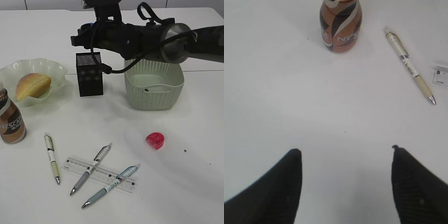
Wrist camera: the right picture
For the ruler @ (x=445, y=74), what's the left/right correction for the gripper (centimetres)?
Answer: 16.3 right
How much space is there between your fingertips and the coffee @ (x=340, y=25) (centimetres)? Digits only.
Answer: 21.0
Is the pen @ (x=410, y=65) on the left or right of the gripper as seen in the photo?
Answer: right
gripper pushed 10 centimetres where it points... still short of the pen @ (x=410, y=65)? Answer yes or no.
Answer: yes
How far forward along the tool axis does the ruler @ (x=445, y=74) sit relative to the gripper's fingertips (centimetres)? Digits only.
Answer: 27.0
